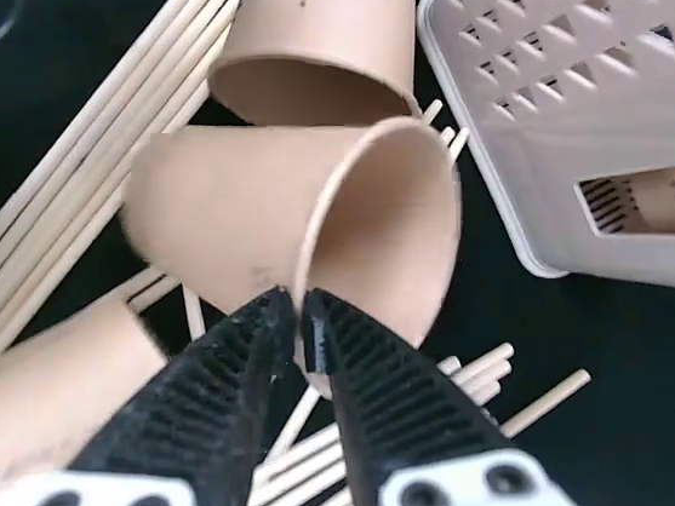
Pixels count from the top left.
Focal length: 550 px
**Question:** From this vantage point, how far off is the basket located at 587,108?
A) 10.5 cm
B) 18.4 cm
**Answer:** B)

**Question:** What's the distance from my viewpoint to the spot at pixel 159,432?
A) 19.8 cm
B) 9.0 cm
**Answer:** B)

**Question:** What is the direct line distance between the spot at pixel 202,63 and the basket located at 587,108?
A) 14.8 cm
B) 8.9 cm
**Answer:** A)

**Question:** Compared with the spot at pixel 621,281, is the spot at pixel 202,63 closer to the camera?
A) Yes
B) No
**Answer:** A)

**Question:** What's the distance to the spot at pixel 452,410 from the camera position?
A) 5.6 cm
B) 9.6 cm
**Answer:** B)

